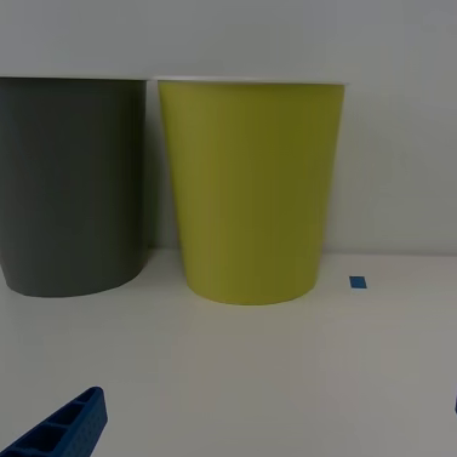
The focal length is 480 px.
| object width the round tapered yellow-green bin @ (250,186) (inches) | 6 |
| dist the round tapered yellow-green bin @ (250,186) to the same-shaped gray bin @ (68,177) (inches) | 7 |
